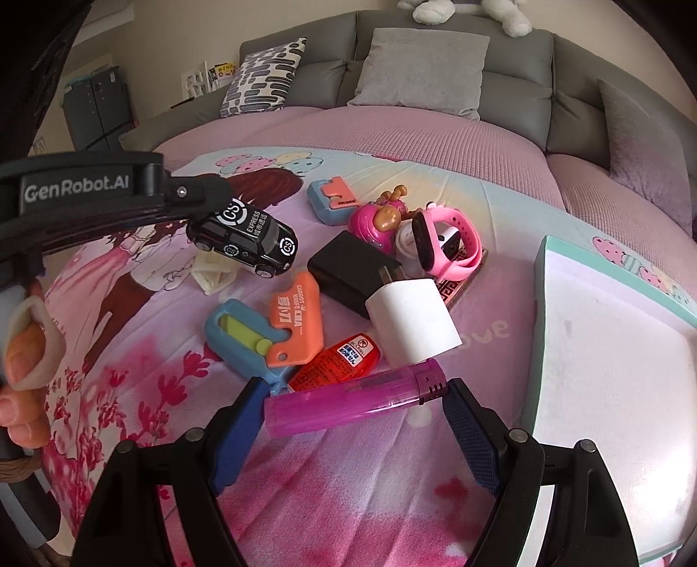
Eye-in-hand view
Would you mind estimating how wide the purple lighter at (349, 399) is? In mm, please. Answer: Somewhere near 16 millimetres.
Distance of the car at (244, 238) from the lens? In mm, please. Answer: 137 millimetres or so.
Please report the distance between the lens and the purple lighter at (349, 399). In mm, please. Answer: That's 105 millimetres.
